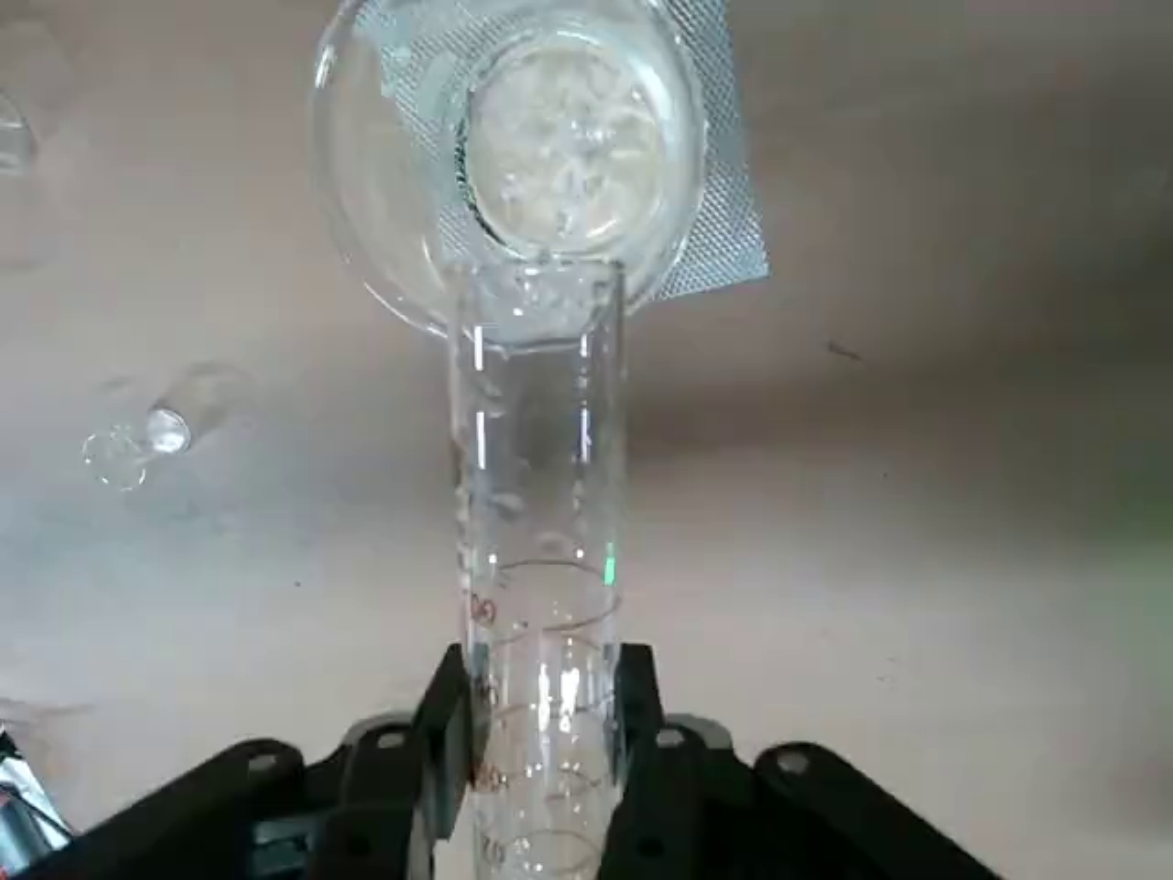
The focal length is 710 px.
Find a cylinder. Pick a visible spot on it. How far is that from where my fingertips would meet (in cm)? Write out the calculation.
Where the fingertips would meet: at (552, 681), depth ≈ 15.6 cm
Cylinder: at (536, 347), depth ≈ 11.3 cm
Forward = object depth - fingertip depth = 11.3 - 15.6 = -4.3 cm
Right of the fingertips ≈ 0.0 cm
Down from the fingertips ≈ -6.7 cm
Total distance = sqrt(forward^2 + right^2 + down^2) = sqrt((-4.3)^2 + 0.0^2 + (-6.7)^2) = 8.0 cm
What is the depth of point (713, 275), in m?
0.283
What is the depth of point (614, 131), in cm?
24.5
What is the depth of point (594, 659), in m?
0.124
